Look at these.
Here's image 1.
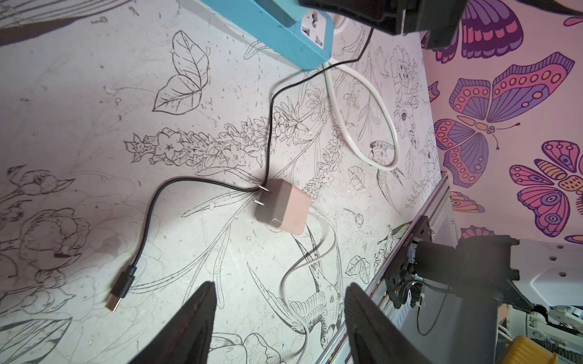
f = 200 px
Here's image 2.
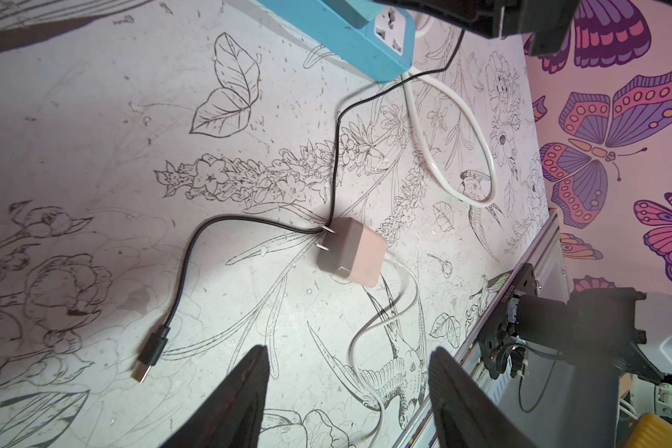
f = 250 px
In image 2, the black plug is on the left.
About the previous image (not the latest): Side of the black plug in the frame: left.
